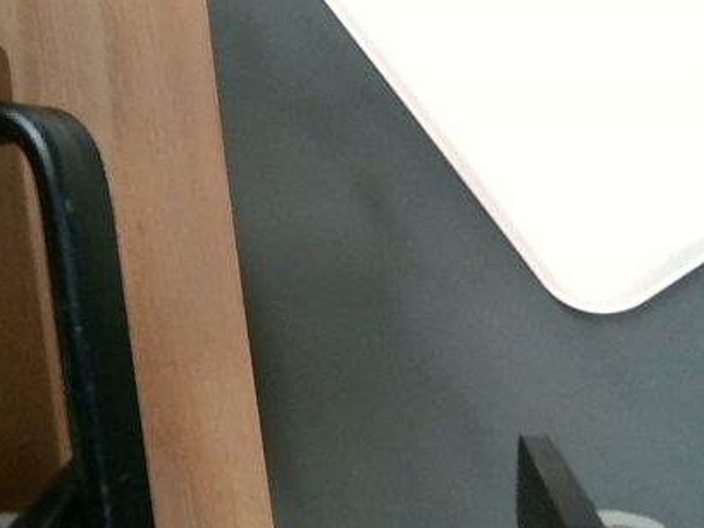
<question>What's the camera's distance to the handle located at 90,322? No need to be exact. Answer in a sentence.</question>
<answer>As far as I can tell, the handle located at 90,322 is 119 mm from the camera.</answer>
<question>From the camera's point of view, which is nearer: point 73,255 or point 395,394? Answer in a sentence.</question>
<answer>Of point 73,255 and point 395,394, the shallower in depth is point 73,255.</answer>
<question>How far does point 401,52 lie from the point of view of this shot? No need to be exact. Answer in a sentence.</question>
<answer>The distance from the camera to point 401,52 is 367 mm.</answer>
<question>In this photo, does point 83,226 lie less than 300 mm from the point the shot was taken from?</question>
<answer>yes</answer>
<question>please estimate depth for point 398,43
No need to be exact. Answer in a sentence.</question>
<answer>The camera sees point 398,43 at a depth of 366 mm.</answer>
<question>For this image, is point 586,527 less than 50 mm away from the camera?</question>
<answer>no</answer>
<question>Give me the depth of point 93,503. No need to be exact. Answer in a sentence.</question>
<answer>From where the picture was taken, point 93,503 is about 119 mm away.</answer>
